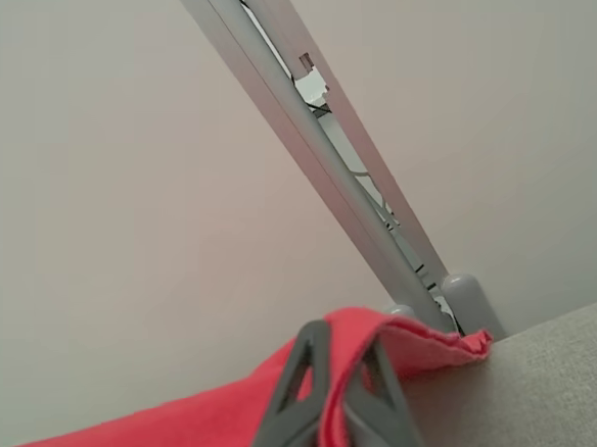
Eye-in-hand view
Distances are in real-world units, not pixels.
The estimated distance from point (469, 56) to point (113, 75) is 268 mm.
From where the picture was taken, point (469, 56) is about 374 mm away.
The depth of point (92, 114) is 429 mm.
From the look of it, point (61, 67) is 416 mm from the camera.
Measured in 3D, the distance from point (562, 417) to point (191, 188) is 347 mm.
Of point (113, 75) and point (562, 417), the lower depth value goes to point (562, 417).
